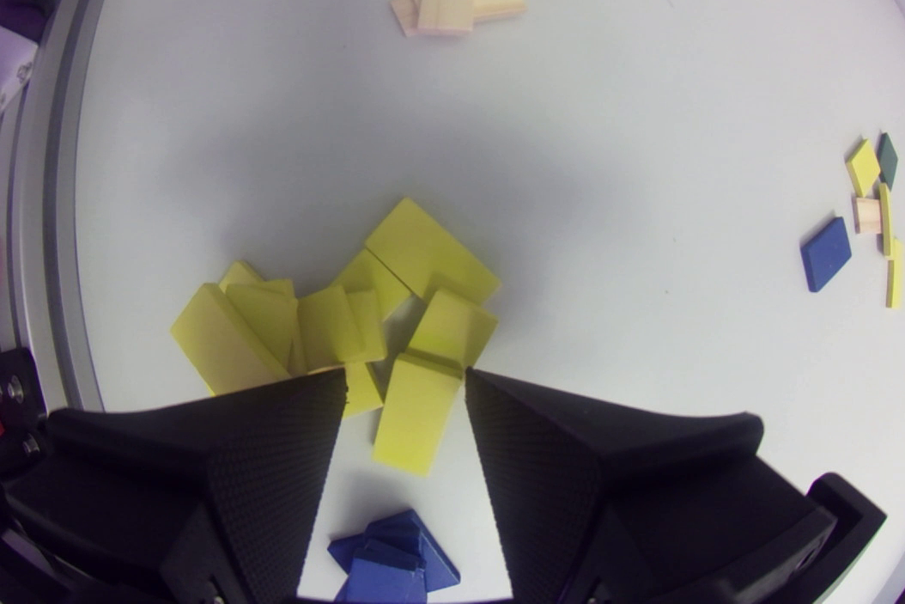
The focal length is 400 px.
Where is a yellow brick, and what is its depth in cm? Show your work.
Location: (423, 386)
Edge pixels: (384, 404), (446, 425)
Size in pixels = √((446 - 384)² + (425 - 404)²) = 65 px
True size ≈ 2.1 cm
Depth = focal length · true size / size in pixels = 400 · 2.1 / 65 = 12.9 cm
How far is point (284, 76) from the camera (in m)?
0.137
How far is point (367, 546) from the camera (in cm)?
11.1
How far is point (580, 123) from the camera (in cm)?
12.2
